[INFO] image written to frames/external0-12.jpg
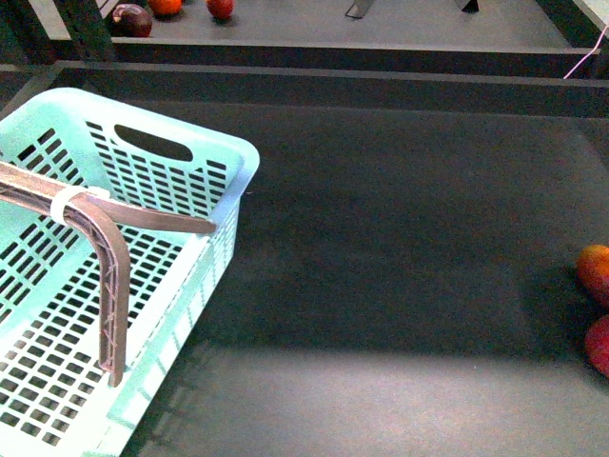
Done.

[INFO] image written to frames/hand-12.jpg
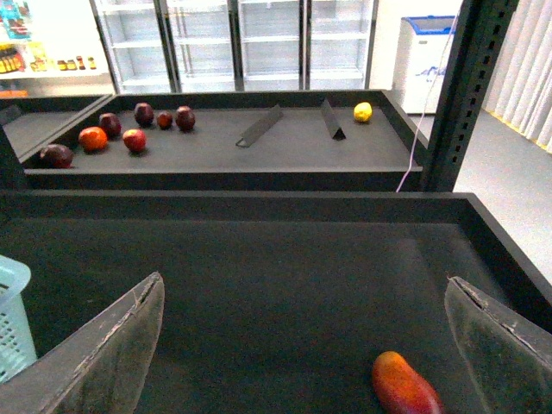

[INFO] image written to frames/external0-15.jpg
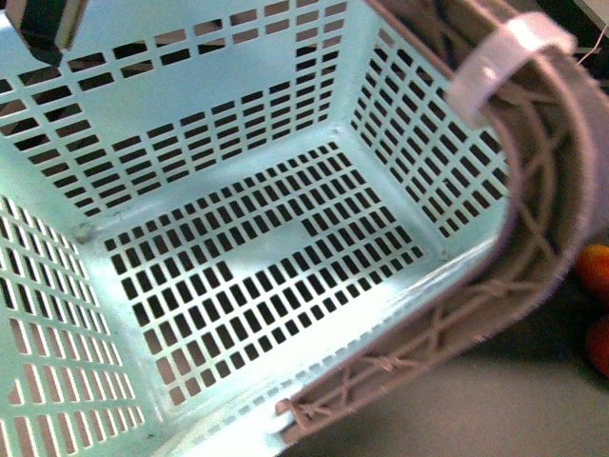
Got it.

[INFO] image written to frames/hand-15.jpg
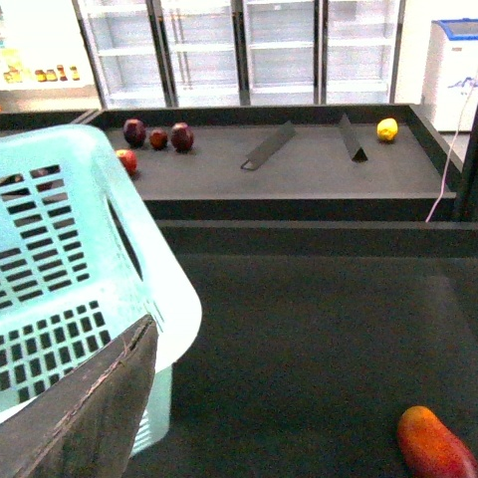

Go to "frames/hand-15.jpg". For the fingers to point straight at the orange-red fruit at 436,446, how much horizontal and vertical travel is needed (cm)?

Right: 15.6 cm and down: 34.0 cm.

